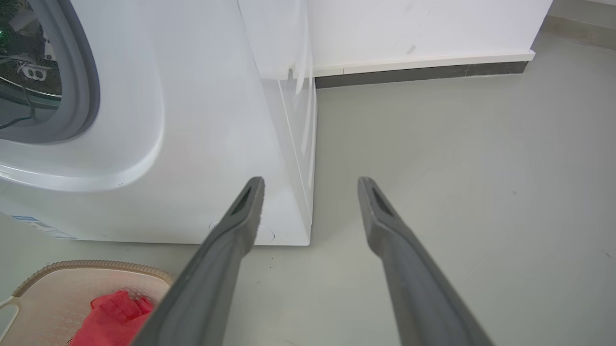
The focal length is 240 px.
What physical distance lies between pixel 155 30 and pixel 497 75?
95.5cm

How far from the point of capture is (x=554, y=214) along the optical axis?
0.452m

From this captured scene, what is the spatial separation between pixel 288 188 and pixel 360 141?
0.405 metres

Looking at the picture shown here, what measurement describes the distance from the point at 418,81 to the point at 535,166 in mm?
419

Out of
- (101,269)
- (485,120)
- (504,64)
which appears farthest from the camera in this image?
(504,64)

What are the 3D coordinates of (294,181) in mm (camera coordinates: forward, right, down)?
(315, -15, 15)

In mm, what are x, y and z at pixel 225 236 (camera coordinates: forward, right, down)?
(77, -26, 22)

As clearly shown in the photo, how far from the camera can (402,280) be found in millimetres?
67

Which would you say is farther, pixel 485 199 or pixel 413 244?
pixel 485 199

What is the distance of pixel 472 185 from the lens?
1.708 feet

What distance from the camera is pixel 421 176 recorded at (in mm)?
555

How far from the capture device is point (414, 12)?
64.3cm

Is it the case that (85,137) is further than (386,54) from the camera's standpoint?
No

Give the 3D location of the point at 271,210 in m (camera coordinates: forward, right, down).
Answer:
(0.349, -0.051, 0.060)

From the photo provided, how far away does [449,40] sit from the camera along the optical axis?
0.688 meters

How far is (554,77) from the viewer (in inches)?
27.68

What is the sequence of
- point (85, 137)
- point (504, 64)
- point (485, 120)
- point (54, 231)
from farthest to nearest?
point (504, 64)
point (485, 120)
point (54, 231)
point (85, 137)

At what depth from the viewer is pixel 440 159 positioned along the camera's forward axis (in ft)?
1.892

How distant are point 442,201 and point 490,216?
0.297 ft

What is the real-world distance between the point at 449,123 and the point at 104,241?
36.54 inches

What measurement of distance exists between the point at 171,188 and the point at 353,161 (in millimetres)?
428

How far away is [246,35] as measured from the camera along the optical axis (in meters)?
0.163

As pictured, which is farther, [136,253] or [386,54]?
[386,54]
